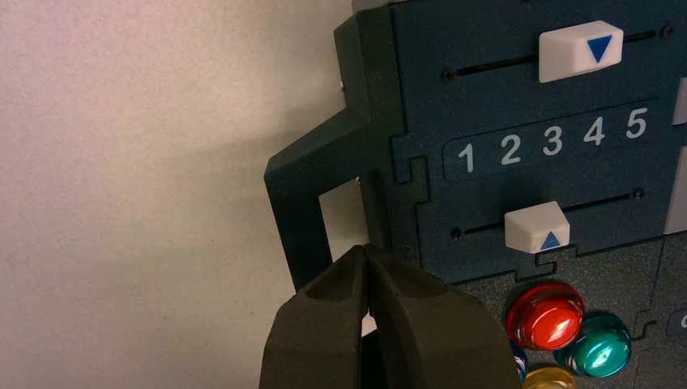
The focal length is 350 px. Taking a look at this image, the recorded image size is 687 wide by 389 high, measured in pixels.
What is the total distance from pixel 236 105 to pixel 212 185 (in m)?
0.038

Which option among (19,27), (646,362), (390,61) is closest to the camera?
(390,61)

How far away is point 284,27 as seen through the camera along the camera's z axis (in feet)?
0.452

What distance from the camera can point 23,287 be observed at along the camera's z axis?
168mm

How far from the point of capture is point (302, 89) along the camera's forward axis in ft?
0.477

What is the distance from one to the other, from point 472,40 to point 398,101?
0.084 ft

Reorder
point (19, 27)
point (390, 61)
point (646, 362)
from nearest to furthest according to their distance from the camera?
point (390, 61) → point (19, 27) → point (646, 362)

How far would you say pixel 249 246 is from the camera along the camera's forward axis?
0.565 ft

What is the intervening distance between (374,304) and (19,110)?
0.158 metres

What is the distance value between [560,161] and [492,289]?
5.3 cm

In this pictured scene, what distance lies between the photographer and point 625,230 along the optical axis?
130mm

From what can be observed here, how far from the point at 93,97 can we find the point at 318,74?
0.091 meters

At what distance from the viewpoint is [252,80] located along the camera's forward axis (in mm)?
143

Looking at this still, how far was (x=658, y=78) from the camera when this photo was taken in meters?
0.108

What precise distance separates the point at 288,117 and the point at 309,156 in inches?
2.03

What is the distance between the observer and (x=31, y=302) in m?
0.171

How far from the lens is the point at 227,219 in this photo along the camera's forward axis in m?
0.165

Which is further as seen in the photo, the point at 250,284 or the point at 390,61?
the point at 250,284

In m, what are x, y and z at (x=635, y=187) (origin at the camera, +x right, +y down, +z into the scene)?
(0.104, -0.003, 0.123)

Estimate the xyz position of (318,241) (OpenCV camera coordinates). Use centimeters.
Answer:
(-0.8, 1.5, 11.6)

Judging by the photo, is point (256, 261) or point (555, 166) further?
point (256, 261)

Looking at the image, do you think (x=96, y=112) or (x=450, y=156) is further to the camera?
(x=96, y=112)

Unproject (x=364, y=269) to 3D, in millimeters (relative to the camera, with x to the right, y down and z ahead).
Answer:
(7, 24, 116)
